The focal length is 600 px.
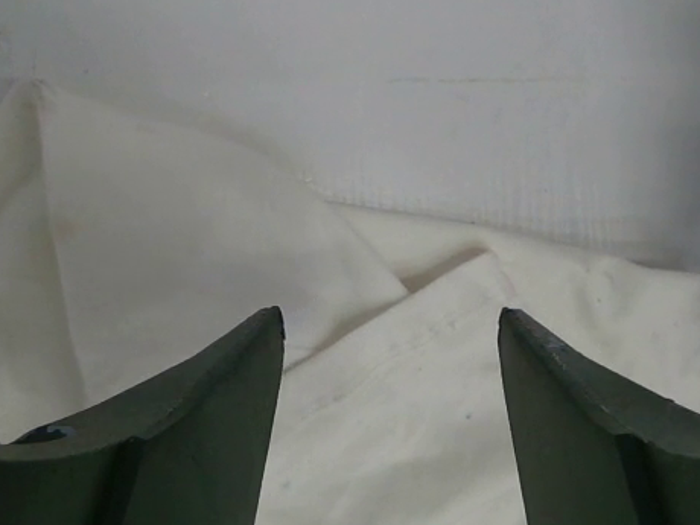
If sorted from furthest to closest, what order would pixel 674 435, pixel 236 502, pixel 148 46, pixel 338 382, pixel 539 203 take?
1. pixel 539 203
2. pixel 338 382
3. pixel 148 46
4. pixel 236 502
5. pixel 674 435

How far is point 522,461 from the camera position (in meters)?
0.125

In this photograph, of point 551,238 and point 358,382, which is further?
point 551,238

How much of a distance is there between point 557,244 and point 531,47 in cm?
8.3

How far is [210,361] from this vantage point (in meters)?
0.109

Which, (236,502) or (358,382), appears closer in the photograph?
(236,502)

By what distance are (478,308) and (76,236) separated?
0.139m

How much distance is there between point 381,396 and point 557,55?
160 mm

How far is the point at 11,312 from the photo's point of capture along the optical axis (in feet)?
0.558

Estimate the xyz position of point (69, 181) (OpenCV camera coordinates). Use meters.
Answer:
(-0.079, -0.023, 0.174)

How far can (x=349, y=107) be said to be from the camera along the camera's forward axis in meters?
0.214

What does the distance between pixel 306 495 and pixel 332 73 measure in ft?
0.491

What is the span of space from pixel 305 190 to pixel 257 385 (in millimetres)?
88

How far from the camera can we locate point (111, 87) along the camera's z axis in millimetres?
186

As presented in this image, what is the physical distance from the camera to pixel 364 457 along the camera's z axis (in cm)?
22.2

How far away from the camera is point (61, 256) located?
6.81 inches

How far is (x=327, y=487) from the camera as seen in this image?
21.7 centimetres

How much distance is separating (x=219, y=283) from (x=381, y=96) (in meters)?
0.090

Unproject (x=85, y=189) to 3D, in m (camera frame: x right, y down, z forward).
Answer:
(-0.075, -0.021, 0.175)

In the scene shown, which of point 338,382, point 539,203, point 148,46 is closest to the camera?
point 148,46

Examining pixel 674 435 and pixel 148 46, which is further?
pixel 148 46

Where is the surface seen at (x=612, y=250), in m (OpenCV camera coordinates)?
(0.120, -0.006, 0.264)

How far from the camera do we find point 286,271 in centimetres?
19.8
